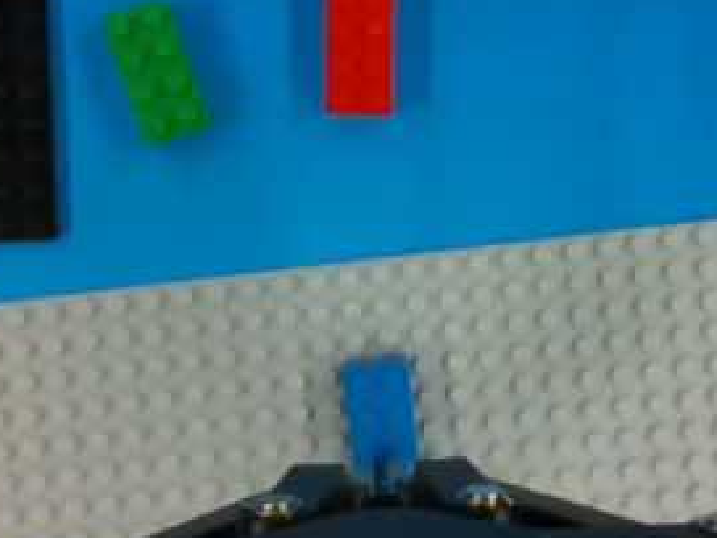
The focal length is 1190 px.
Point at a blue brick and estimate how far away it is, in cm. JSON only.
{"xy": [378, 375], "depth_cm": 28.0}
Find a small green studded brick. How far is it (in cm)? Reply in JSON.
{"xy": [146, 43], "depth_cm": 27.8}
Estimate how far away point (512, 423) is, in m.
0.293
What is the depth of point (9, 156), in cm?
28.2
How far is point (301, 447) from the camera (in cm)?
28.9
